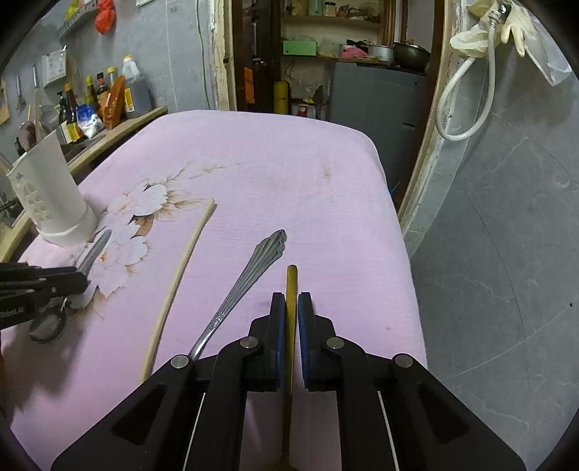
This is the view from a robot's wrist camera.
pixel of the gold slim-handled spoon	(291,290)
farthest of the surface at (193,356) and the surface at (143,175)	The surface at (143,175).
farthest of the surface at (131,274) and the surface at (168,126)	The surface at (168,126).
